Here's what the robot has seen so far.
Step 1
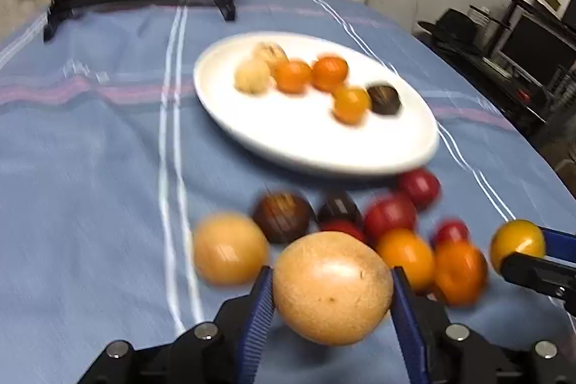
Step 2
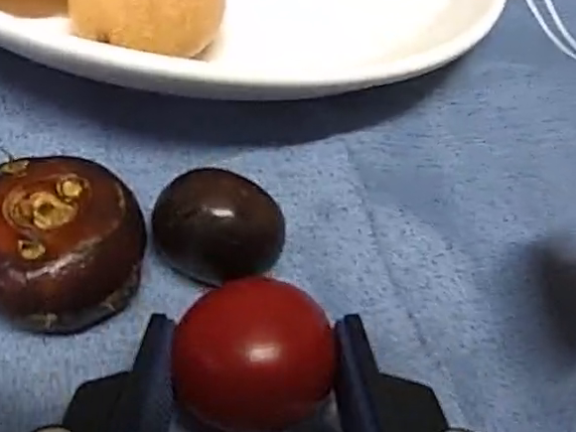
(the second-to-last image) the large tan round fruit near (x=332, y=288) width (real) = 4.4 cm
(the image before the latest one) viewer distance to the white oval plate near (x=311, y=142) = 27.4 cm
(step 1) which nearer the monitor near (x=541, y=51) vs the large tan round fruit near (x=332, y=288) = the large tan round fruit
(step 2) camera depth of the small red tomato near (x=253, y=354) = 10.6 cm
